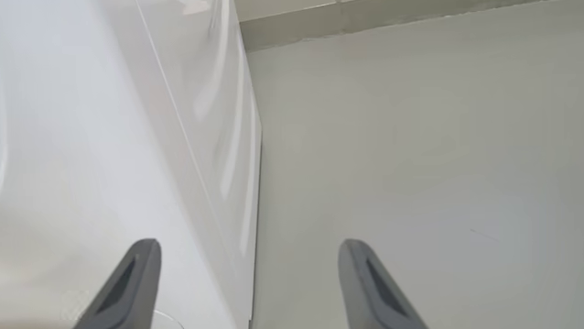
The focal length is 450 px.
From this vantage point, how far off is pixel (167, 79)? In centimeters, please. 29.4 cm
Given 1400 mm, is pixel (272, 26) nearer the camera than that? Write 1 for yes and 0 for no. 1
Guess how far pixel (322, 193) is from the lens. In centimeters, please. 61.0 cm
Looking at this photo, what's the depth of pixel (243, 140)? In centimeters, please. 54.8 cm
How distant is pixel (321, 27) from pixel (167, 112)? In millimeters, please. 691 mm
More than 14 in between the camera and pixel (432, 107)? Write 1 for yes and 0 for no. 1
